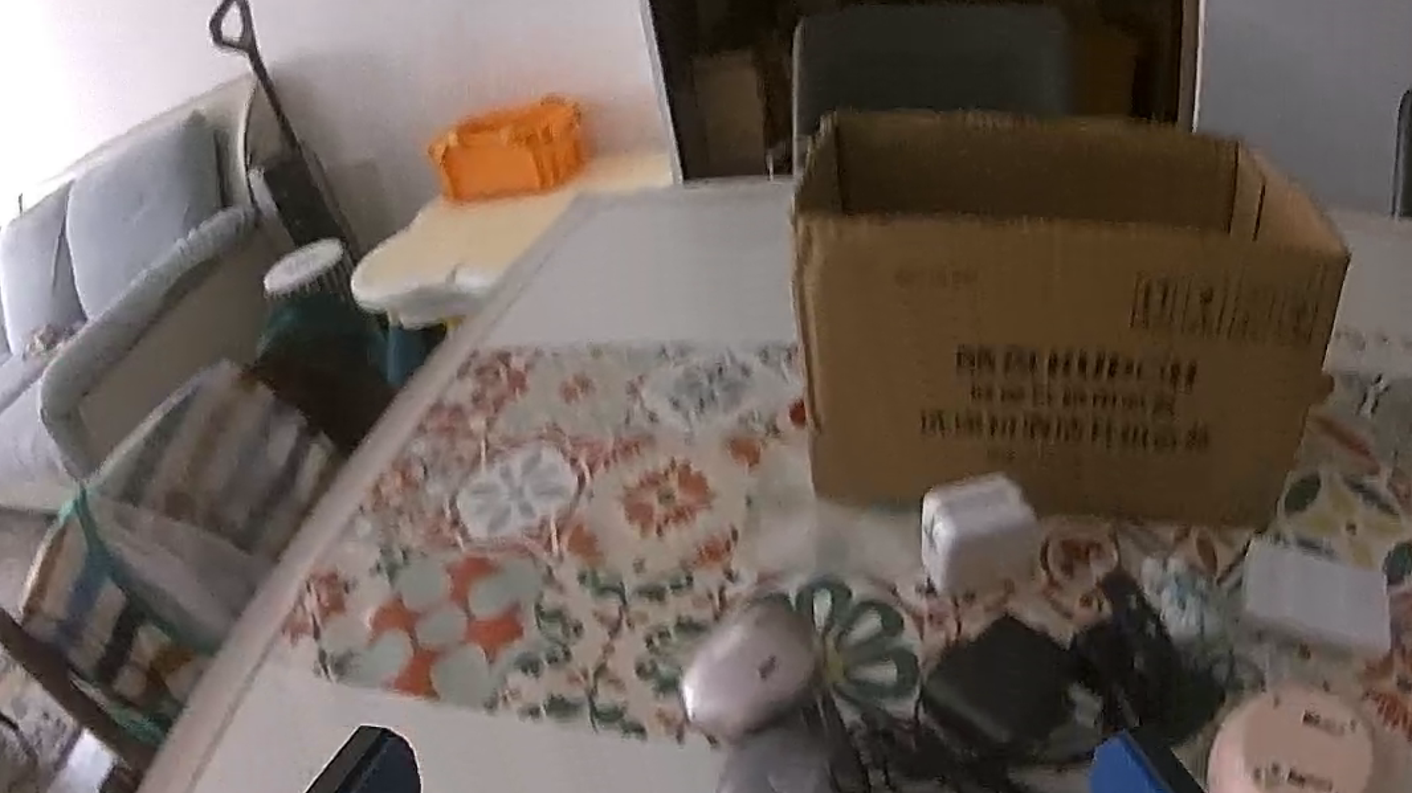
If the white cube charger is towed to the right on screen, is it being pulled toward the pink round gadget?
Yes
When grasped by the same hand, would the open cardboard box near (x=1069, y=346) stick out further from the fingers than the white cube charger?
Yes
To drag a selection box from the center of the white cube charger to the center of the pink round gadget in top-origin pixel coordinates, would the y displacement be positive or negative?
Positive
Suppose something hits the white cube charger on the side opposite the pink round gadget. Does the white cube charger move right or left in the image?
Right
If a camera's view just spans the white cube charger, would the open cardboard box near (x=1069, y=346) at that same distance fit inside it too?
No
